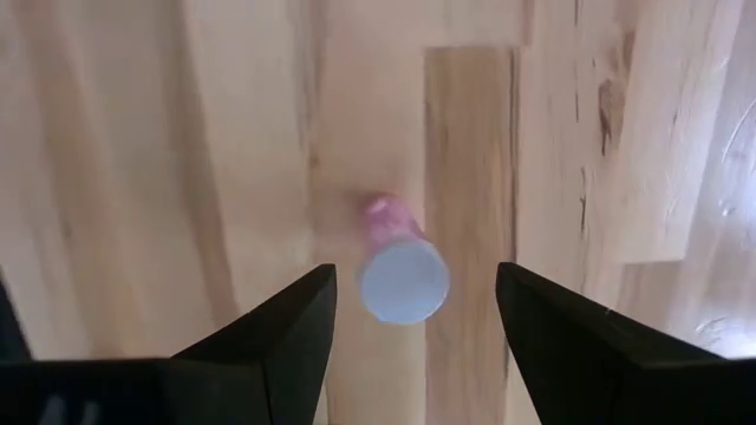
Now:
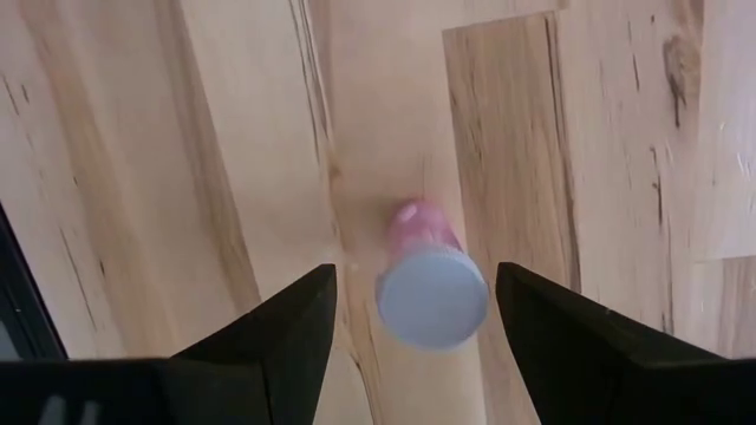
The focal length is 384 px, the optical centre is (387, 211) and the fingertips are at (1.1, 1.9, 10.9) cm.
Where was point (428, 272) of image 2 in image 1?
[404, 259]
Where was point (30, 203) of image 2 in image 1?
out of view
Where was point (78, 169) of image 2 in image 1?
[52, 143]
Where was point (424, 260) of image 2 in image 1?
[402, 250]
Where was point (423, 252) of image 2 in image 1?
[402, 242]
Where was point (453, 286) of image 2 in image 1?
[422, 273]
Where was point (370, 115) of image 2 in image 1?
[352, 113]
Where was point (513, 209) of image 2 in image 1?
[467, 210]
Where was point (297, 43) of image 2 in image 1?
[293, 41]
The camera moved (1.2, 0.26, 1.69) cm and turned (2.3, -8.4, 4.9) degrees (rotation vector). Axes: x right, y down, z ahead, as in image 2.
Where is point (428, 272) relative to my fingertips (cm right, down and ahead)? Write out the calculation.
Same point in image 1: (404, 259)
Lens distortion: small
With the camera's turn undone = (404, 259) rotated by (-2.3, 8.4, -4.9) degrees = (466, 272)
Shift in x = 466 - 428 = 38 px
Pixels from centre = 466 - 387 = 79 px
Depth = (focal length * move right - pixels from centre * move ahead) / shift = (384 * 1.2 - 79 * 1.69) / 38 = (460.8 - 133.51) / 38 = 327.29 / 38 = 8.6 cm
Right of the camera = (x - centre x) * depth / focal length = (428 - 387) * 8.6 / 384 = 0.9 cm
Down from the camera = (y - centre y) * depth / focal length = (272 - 211) * 8.6 / 384 = 1.4 cm
Offset = (right, down, depth) - fingertips = (0.9, 1.4, 8.6) - (1.1, 1.9, 10.9) = (-0.2, -0.5, -2.3) cm
Would closing now pinch that exact spot? maybe
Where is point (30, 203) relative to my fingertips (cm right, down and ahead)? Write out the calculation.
Same point in image 1: out of view, so can't triangulate
Depth by eye ~ 15.3 cm
Right of the camera ~ -14.4 cm
Down from the camera ~ -0.3 cm
Offset = (right, down, depth) - fingertips = (-14.4, -0.3, 15.3) - (1.1, 1.9, 10.9) = (-15.5, -2.2, 4.4) cm
Would closing now pinch that exact spot? no
